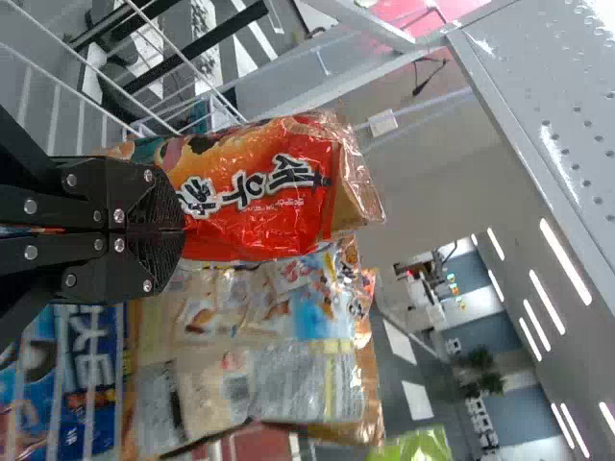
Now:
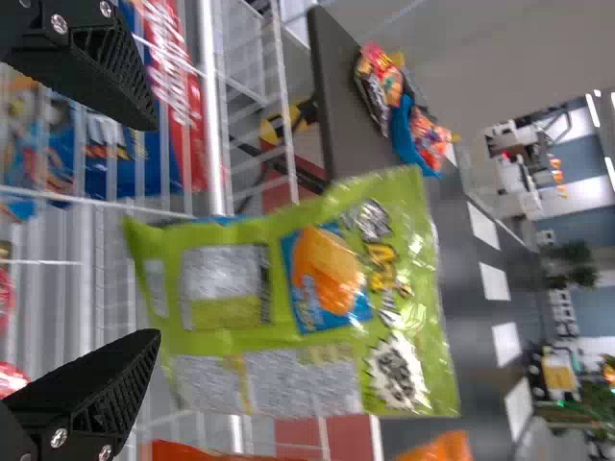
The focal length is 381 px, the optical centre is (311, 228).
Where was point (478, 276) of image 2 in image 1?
[402, 395]
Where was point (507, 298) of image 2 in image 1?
[430, 414]
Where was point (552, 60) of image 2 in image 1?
[446, 210]
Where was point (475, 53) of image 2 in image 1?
[387, 205]
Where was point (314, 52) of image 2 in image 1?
hidden
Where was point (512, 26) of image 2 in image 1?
[414, 186]
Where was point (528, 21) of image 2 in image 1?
[425, 183]
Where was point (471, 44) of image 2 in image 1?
[383, 199]
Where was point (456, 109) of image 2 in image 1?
[374, 248]
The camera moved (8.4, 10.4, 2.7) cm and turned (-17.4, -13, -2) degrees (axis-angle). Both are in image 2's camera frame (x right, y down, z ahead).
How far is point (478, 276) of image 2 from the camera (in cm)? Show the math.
Match in image 1: (402, 395)
Lens distortion: small
Corrected for the turn = (402, 395) rotated by (17.4, 13, 2) degrees = (484, 282)
Disparity in x = 484 - 478 = 6 px, too small to triangulate
Depth by eye ≈ 500.1 cm
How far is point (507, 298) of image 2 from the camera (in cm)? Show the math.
Match in image 1: (430, 414)
Lens distortion: small
Corrected for the turn = (430, 414) rotated by (17.4, 13, 2) degrees = (512, 301)
Disparity in x = 512 - 507 = 5 px, too small to triangulate
Depth by eye ≈ 603.8 cm
